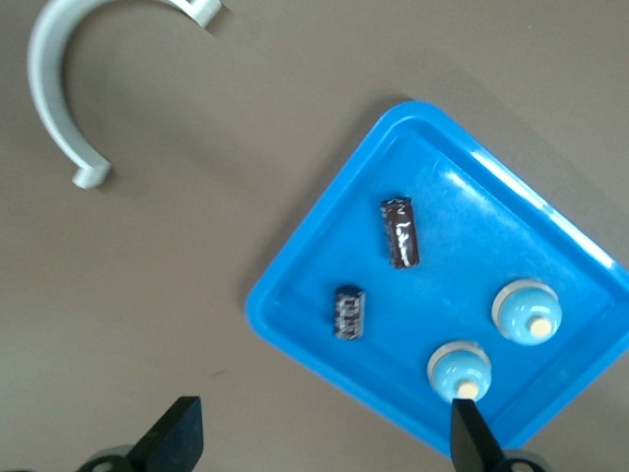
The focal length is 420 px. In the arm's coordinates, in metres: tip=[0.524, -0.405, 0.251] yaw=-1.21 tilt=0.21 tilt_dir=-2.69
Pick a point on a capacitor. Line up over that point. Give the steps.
Capacitor: pixel (396, 210)
Where the gripper would land: (336, 248)
Error right in the picture ≈ 0.054 m
Error up in the picture ≈ 0.041 m
Picture right, in the arm's axes = (cos(yaw), sin(yaw)) = (cos(-1.21), sin(-1.21)) = (0.353, -0.936)
Picture up, in the arm's axes = (-sin(yaw), cos(yaw)) = (0.936, 0.353)
Move = error right · picture right + error up · picture up = 0.054 · (0.353, -0.936) + 0.041 · (0.936, 0.353) = (0.057, -0.036) m
New position = tip + move = (0.524, -0.405) + (0.057, -0.036) = (0.581, -0.441) m
Length of the move = √(0.057² + (-0.036)²) = 0.067 m
Lined up before the move (within 0.02 m)? 0.067 ≥ 0.02, so no
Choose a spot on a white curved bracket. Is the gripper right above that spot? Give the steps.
White curved bracket: pixel (63, 11)
Where the gripper would land: (336, 248)
Error right in the picture ≈ -0.207 m
Error up in the picture ≈ 0.201 m
Picture right, in the arm's axes = (cos(yaw), sin(yaw)) = (cos(-1.21), sin(-1.21)) = (0.353, -0.936)
Picture up, in the arm's axes = (-sin(yaw), cos(yaw)) = (0.936, 0.353)
Move = error right · picture right + error up · picture up = -0.207 · (0.353, -0.936) + 0.201 · (0.936, 0.353) = (0.115, 0.265) m
New position = tip + move = (0.524, -0.405) + (0.115, 0.265) = (0.639, -0.140) m
Length of the move = √(0.115² + 0.265²) = 0.289 m
Lined up (within 0.02 m)? 0.289 ≥ 0.02, so no
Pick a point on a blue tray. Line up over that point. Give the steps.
Blue tray: pixel (488, 234)
Where the gripper would land: (336, 248)
Error right in the picture ≈ 0.146 m
Error up in the picture ≈ 0.010 m
Picture right, in the arm's axes = (cos(yaw), sin(yaw)) = (cos(-1.21), sin(-1.21)) = (0.353, -0.936)
Picture up, in the arm's axes = (-sin(yaw), cos(yaw)) = (0.936, 0.353)
Move = error right · picture right + error up · picture up = 0.146 · (0.353, -0.936) + 0.010 · (0.936, 0.353) = (0.061, -0.133) m
New position = tip + move = (0.524, -0.405) + (0.061, -0.133) = (0.585, -0.538) m
Length of the move = √(0.061² + (-0.133)²) = 0.146 m
Lined up before the move (within 0.02 m)? 0.146 ≥ 0.02, so no
